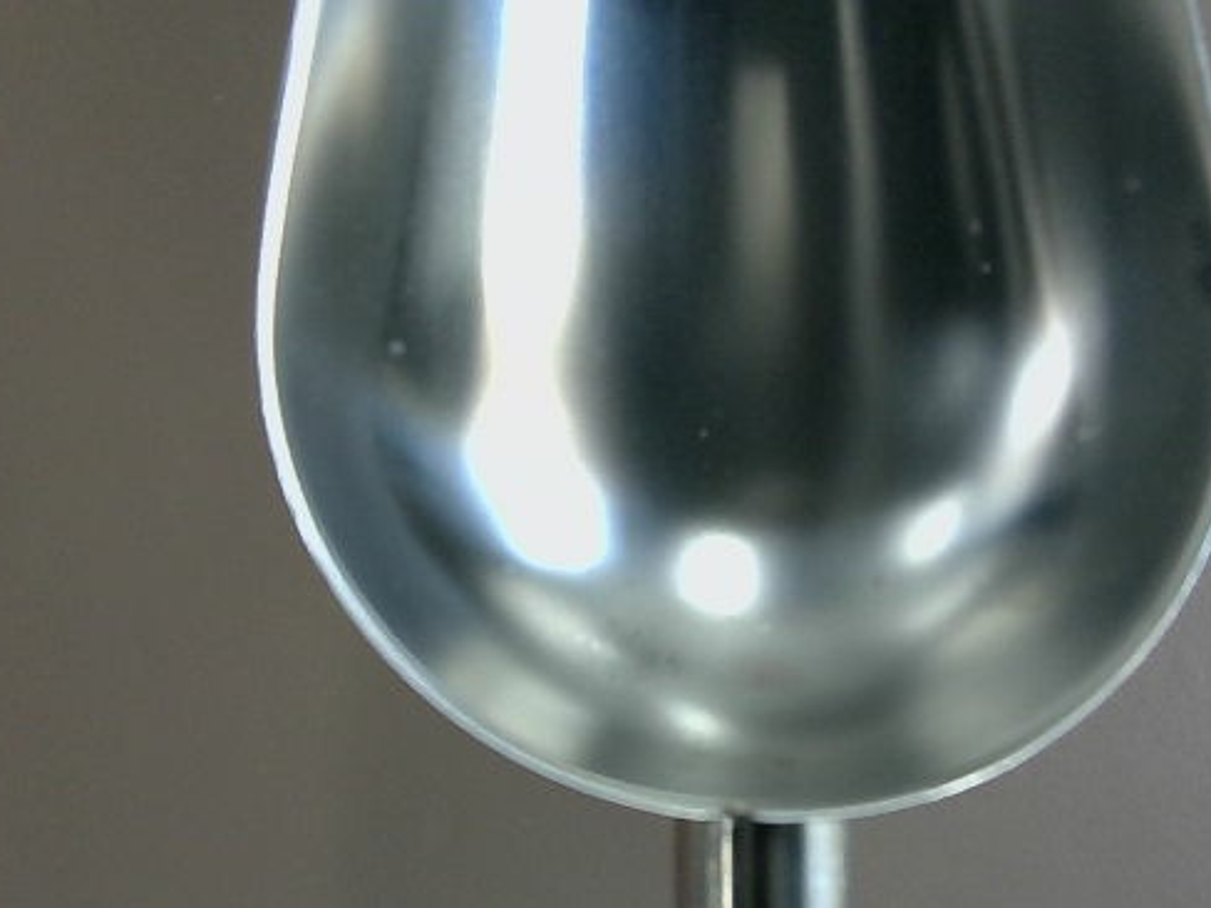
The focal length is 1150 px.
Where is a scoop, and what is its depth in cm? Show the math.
Pixel: (758, 370)
Edges: (338, 595), (1182, 595)
Apparent span = 1182 - 338 = 844 px
Actual span ≈ 12.1 cm
Depth = focal length * actual span / apparent span = 1150 * 12.1 / 844 = 16.5 cm
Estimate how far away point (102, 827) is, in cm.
28.9
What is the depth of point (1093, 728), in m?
0.293
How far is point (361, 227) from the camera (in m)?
0.149
